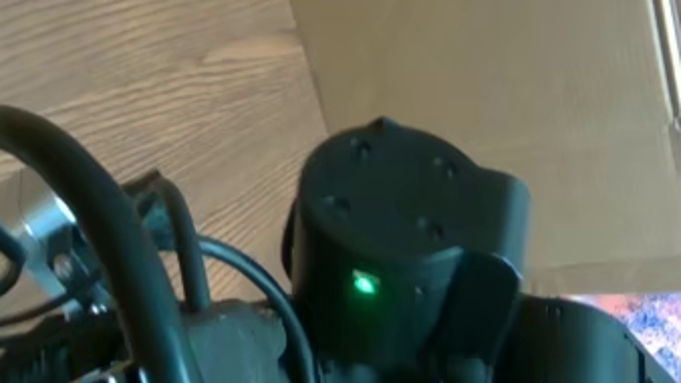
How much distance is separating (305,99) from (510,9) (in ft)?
0.95

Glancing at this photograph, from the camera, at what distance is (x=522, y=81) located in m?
0.87

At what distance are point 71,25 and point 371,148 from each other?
441mm

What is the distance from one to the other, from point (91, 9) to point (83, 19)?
0.02 m

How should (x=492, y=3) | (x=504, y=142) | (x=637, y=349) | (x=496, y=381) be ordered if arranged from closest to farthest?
(x=496, y=381)
(x=637, y=349)
(x=492, y=3)
(x=504, y=142)

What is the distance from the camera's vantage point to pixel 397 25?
89.8cm

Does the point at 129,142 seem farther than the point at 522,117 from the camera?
No

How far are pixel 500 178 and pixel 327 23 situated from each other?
2.477 ft

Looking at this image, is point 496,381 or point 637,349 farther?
point 637,349

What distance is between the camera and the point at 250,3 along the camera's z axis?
84.3 centimetres

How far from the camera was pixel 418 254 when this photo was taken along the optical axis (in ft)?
0.64

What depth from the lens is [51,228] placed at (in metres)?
0.18

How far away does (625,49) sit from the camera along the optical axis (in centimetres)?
81.4

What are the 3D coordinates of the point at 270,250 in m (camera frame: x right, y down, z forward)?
(-0.088, 0.073, 0.812)

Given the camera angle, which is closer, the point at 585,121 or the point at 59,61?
the point at 59,61

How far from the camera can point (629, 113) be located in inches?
32.97

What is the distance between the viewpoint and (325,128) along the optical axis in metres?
0.99

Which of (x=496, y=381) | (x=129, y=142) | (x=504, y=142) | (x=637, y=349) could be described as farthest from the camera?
(x=504, y=142)

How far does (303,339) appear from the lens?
0.23 metres

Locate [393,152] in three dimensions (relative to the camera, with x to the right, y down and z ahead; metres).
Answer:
(0.016, -0.013, 0.220)

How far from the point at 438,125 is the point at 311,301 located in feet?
2.42

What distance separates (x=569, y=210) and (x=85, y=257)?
80.0 centimetres

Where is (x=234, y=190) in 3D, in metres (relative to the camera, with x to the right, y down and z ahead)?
(-0.124, -0.001, 0.756)
